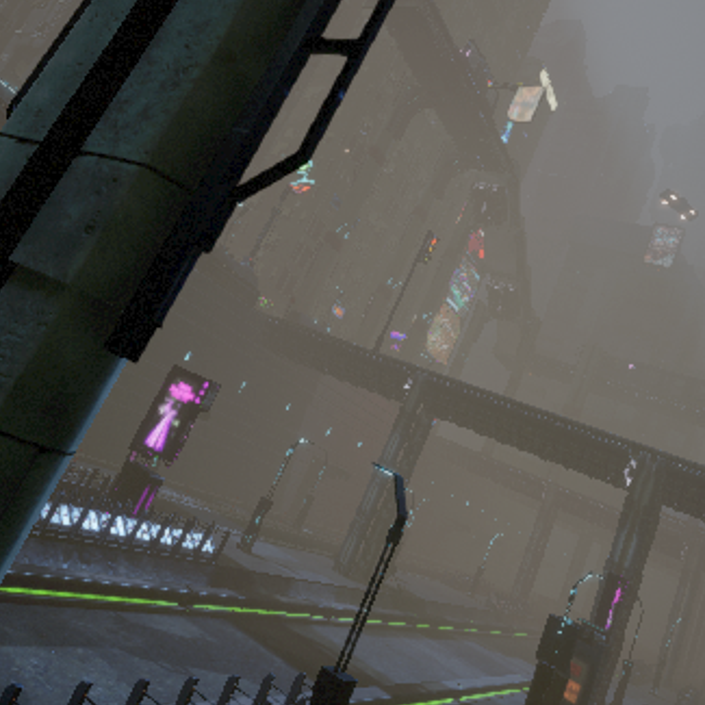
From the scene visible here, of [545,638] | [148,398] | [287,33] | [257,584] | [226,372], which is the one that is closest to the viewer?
[287,33]

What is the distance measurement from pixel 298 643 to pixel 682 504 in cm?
1902

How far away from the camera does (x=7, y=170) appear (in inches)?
207

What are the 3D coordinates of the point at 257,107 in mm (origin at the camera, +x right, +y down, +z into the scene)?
(-665, -1731, 4688)

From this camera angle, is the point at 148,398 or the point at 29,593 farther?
the point at 148,398

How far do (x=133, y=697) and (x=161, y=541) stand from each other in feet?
50.1

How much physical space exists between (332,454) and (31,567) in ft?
136

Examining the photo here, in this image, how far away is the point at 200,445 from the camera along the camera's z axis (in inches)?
1880

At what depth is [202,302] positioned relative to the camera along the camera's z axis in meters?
43.9

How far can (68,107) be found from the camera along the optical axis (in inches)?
195

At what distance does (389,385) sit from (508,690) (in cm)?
1676

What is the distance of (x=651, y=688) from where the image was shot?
5326cm

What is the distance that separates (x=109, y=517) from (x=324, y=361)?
22587mm

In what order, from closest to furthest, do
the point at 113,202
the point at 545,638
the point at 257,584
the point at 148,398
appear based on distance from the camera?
the point at 113,202 → the point at 545,638 → the point at 257,584 → the point at 148,398

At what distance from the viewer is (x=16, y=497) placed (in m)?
4.50

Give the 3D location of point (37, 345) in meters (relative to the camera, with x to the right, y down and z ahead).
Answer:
(-1.90, -0.08, 4.40)

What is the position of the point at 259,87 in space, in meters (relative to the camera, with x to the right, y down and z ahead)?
(-0.66, -1.90, 4.75)

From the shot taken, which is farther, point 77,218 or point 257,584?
point 257,584

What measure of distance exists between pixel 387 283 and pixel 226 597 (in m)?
44.8

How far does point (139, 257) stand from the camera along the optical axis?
4.54 metres

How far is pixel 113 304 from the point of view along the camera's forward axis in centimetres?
450

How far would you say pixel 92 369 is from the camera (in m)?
4.61
